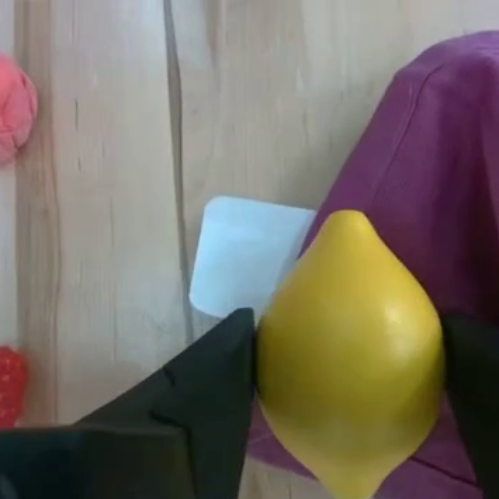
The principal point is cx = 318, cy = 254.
Q1. Measured from the camera, what are the coordinates of the small pale square tag along x right, y up, z forward? Please use centimeters.
A1. (-2.1, -0.1, 12.7)

